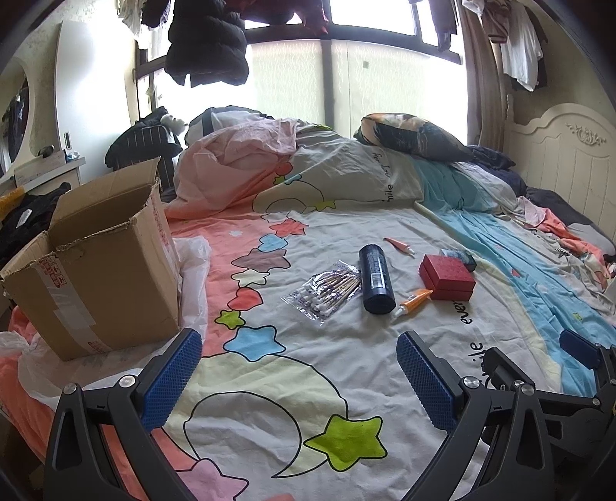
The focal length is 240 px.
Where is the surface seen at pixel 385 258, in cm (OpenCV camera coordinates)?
(14.8, -1.1, 38.4)

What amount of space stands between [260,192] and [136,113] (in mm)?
1415

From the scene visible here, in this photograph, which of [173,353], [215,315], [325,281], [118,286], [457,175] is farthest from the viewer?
[457,175]

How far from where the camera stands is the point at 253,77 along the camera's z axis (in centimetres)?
108.5

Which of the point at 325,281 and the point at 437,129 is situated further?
the point at 437,129

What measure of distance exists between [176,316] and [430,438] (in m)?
0.300

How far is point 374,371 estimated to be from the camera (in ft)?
0.710

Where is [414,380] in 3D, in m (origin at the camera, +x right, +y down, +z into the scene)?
(0.051, 0.051, 0.086)

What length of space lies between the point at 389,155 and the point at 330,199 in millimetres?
263

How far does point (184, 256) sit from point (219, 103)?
4.213ft

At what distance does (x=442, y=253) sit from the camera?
1.182ft

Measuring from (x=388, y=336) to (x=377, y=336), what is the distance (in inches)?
0.54

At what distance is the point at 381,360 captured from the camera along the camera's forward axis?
0.741 feet

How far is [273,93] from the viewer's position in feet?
3.779

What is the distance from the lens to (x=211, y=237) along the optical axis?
47.7 centimetres

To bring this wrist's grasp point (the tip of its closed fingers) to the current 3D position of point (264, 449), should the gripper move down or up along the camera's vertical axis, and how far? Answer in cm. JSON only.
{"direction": "down", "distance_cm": 12.1}

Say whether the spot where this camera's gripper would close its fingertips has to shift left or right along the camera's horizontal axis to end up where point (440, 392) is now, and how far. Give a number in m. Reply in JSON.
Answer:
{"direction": "right", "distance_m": 0.050}

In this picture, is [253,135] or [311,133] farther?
[311,133]

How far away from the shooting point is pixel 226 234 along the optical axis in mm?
487

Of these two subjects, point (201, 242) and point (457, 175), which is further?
point (457, 175)

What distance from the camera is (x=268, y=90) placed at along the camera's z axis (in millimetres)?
1143

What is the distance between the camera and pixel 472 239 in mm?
394

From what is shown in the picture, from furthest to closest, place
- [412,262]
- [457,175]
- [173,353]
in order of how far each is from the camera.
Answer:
[457,175], [412,262], [173,353]

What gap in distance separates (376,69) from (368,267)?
1457 millimetres

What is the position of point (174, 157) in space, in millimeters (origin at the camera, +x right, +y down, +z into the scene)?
(-545, -468, 865)

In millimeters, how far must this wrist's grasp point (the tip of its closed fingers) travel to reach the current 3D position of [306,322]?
152

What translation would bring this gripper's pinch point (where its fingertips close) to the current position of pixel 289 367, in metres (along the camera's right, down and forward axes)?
(-0.009, 0.072, 0.099)
